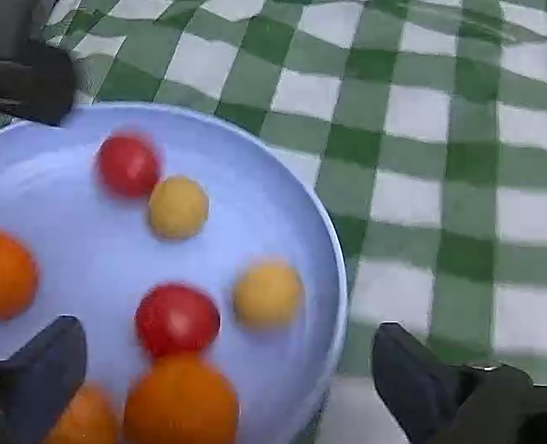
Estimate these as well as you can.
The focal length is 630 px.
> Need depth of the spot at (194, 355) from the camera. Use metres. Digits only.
0.215
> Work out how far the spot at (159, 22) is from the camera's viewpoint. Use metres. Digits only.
0.343
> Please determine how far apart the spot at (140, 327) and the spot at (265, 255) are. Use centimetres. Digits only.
5.9
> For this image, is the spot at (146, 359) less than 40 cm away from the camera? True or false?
True.
